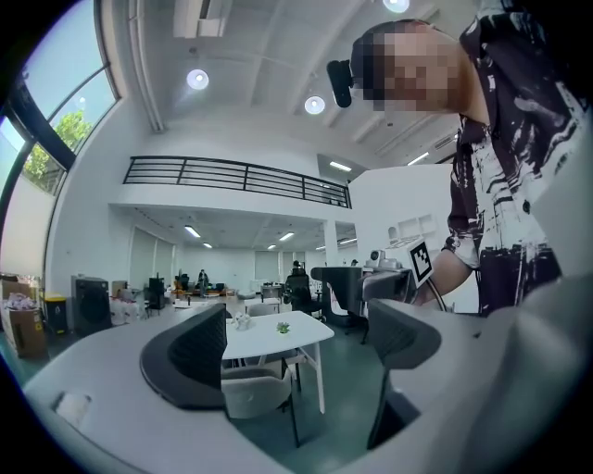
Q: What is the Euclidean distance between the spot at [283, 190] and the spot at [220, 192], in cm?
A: I'd say 152.9 centimetres.
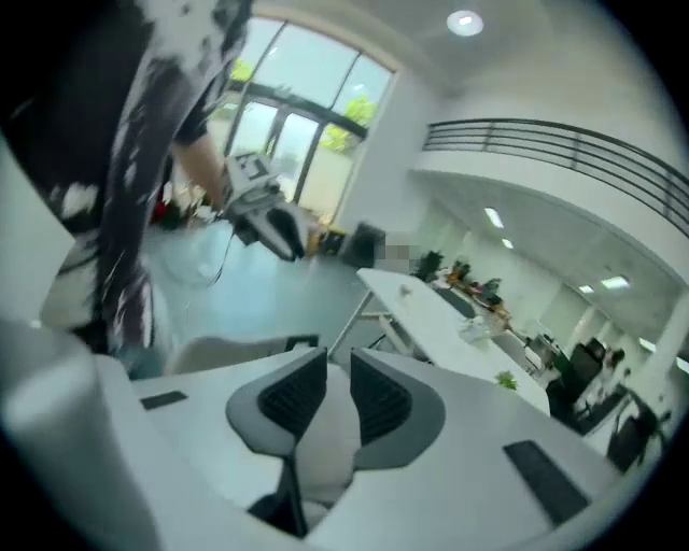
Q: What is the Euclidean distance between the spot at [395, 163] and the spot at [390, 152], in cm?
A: I'd say 28.9 centimetres.
